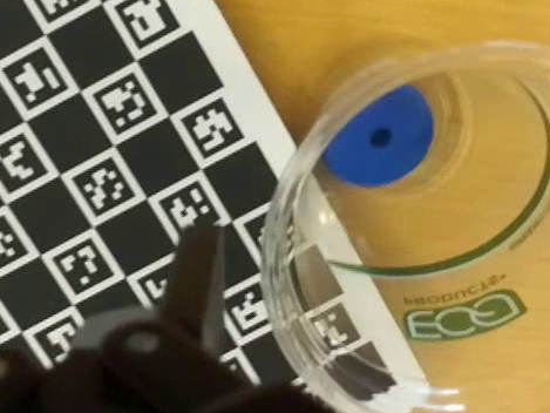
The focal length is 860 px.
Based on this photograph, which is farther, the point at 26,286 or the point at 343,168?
the point at 26,286

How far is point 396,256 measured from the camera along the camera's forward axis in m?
0.30

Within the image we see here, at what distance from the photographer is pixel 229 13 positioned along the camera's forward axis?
26.9 cm

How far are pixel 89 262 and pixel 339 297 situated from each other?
8.3 centimetres

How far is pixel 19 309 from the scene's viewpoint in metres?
0.29

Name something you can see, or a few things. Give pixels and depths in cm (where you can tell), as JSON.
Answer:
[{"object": "transparent cup", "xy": [479, 303]}, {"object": "blue circle", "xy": [379, 135], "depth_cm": 25.5}]

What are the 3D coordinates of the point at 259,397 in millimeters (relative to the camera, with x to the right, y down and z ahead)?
(-2, 21, 98)

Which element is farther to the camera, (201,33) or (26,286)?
(26,286)

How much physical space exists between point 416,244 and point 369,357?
42 mm

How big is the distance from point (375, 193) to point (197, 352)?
0.602 ft

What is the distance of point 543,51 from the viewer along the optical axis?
26.4 centimetres

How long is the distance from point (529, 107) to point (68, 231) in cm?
15.7

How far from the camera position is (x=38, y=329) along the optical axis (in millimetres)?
290

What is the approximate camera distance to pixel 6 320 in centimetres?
28.9

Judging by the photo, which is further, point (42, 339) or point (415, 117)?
point (42, 339)

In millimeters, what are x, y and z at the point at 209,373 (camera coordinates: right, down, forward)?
(-8, 21, 110)

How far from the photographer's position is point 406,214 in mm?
296

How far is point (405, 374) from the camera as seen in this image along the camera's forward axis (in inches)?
11.75
